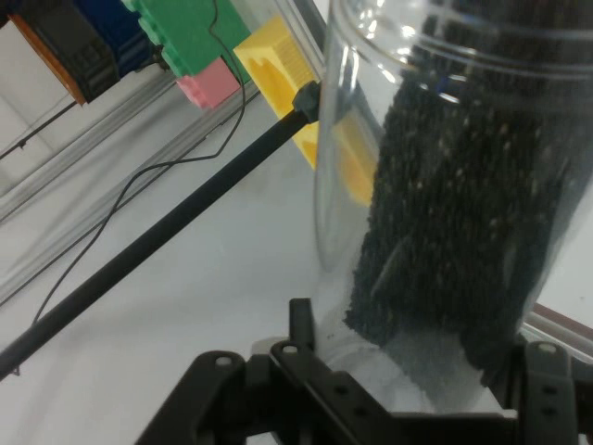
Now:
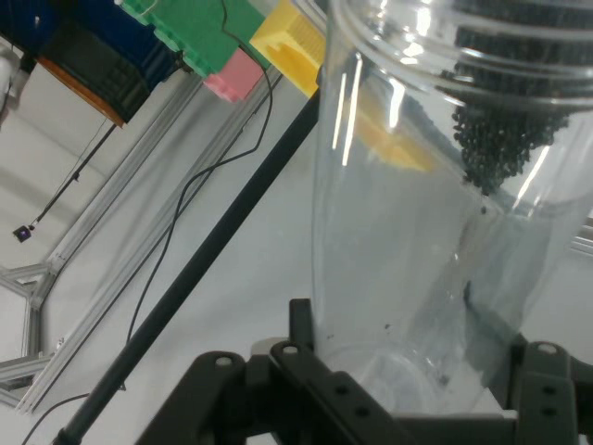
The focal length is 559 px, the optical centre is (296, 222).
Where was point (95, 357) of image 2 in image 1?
out of view
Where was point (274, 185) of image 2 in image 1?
[225, 199]
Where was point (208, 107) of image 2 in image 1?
[175, 107]
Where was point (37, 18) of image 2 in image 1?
out of view
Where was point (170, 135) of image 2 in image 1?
[130, 126]
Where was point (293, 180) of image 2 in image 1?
[245, 198]
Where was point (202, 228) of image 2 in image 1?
[141, 225]
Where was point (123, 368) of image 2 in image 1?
[21, 352]
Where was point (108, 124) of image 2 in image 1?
[69, 100]
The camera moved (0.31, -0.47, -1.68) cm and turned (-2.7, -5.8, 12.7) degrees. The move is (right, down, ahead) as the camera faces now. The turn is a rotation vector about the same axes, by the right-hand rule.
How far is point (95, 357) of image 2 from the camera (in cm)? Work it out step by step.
In image 1: out of view, so can't triangulate
Estimated depth ≈ 203.3 cm
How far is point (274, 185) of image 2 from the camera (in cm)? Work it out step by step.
In image 1: (225, 199)
Lens distortion: small
With the camera's turn undone = (225, 199) rotated by (2.7, 5.8, -12.7) degrees = (275, 183)
Parallax in y = 183 − 185 = -2 px, too small to triangulate
Estimated depth ≈ 173.7 cm
